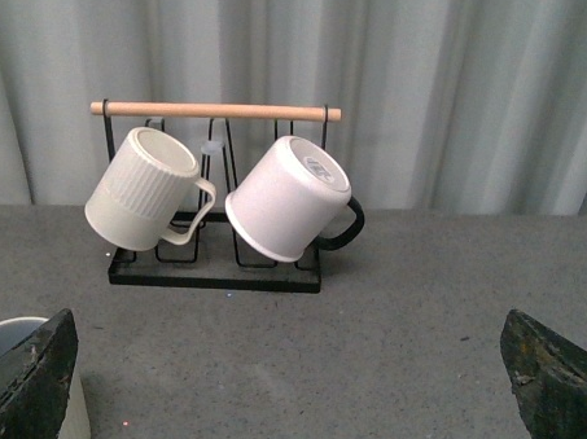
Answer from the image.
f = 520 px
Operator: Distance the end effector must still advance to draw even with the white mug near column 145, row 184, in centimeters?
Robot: It's 33.6 centimeters.
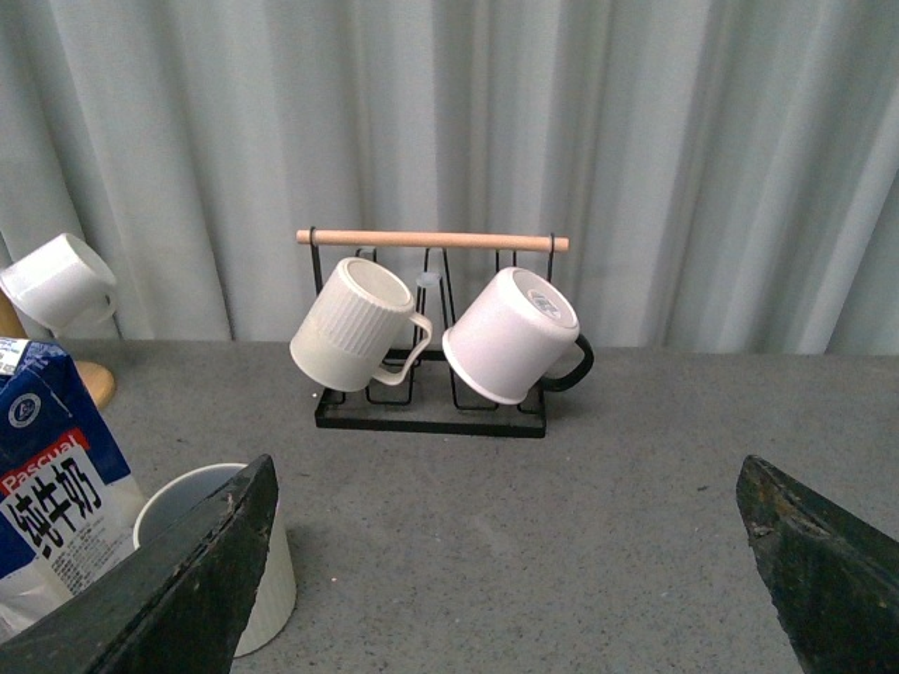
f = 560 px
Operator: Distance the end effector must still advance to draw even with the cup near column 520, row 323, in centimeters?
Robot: It's 31.9 centimeters.
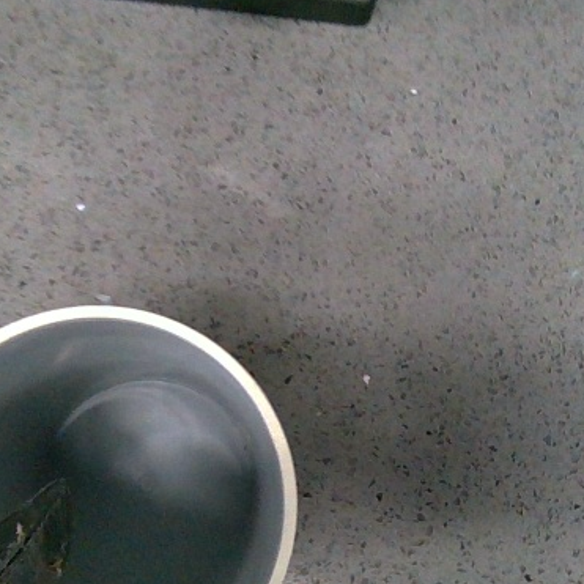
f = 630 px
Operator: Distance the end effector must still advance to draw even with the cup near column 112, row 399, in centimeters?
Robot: It's 10.5 centimeters.
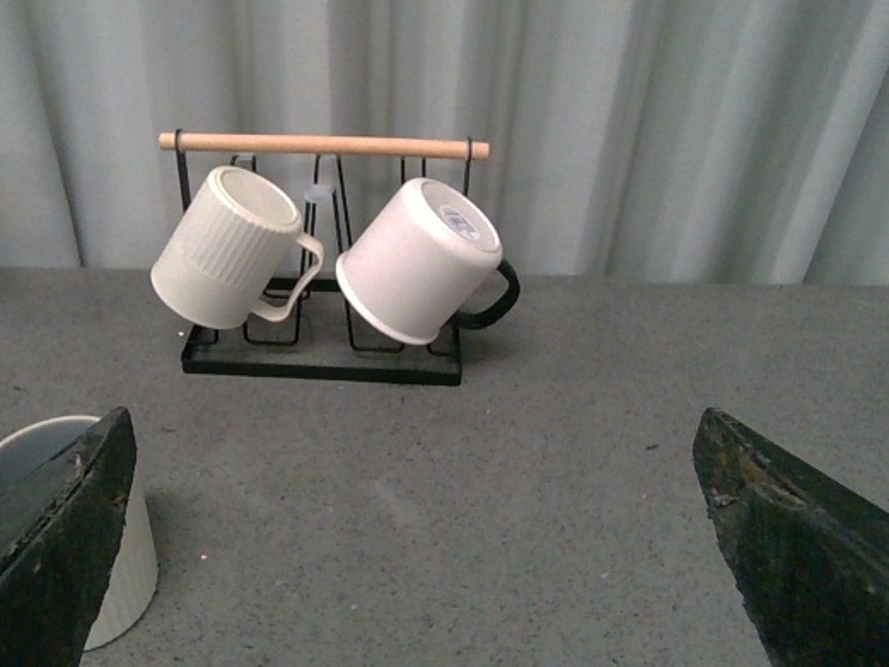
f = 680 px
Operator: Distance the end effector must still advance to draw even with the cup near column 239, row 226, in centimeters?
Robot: It's 33.8 centimeters.
